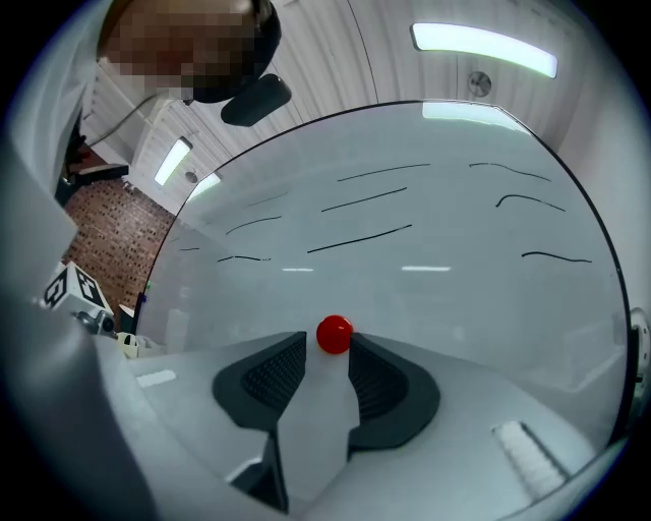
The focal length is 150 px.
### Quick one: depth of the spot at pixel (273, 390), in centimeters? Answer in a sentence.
The depth of the spot at pixel (273, 390) is 6.4cm.

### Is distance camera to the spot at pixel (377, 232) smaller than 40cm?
Yes.

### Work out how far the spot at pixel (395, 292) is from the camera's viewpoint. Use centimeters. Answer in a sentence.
Relative to the camera, the spot at pixel (395, 292) sits at a depth of 13.6cm.

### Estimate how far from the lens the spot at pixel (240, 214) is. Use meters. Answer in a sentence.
The camera sees the spot at pixel (240, 214) at a depth of 0.293m.

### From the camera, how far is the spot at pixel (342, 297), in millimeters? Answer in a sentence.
The distance from the camera to the spot at pixel (342, 297) is 151mm.

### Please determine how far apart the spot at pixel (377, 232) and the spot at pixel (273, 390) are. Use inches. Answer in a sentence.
Going straight from the spot at pixel (377, 232) to the spot at pixel (273, 390) covers 6.6in.

